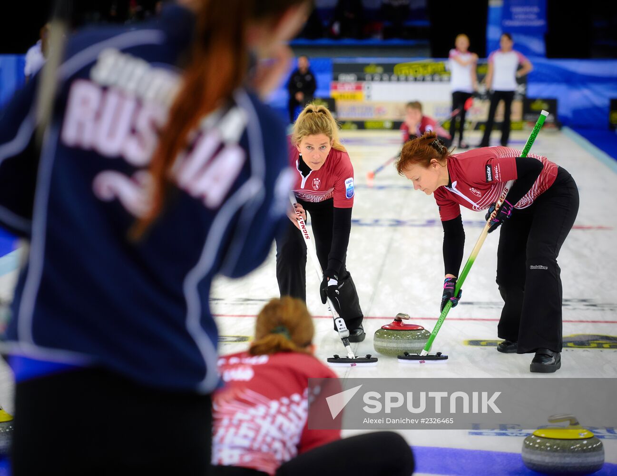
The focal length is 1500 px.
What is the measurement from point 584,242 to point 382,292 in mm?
3003

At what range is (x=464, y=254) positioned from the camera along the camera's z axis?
11828 millimetres

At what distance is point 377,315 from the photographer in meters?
9.07

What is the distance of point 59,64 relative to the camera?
1818mm

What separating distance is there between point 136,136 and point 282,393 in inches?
72.6

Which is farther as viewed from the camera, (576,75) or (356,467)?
(576,75)

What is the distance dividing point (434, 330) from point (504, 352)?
0.40 metres

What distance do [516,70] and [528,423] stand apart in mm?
16228

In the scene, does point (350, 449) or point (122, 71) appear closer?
point (122, 71)

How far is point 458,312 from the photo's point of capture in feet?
30.2

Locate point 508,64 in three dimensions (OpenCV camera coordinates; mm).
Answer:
(2905, -2521, 21750)

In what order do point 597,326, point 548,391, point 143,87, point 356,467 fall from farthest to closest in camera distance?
point 597,326
point 548,391
point 356,467
point 143,87

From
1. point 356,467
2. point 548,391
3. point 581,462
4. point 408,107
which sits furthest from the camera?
point 408,107

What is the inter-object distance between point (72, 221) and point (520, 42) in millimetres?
29856

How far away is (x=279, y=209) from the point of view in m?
2.01

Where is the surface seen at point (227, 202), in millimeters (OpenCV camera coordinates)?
(-100, -44, 1845)

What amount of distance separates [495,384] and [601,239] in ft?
19.7

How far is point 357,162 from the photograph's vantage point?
2075 centimetres

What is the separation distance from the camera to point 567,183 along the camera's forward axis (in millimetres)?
7422

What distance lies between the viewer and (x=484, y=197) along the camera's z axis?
7.21 meters

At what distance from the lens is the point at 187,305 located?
188cm

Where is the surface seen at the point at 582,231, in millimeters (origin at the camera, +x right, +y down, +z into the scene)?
(2406, -56, 13156)

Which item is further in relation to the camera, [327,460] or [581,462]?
[581,462]
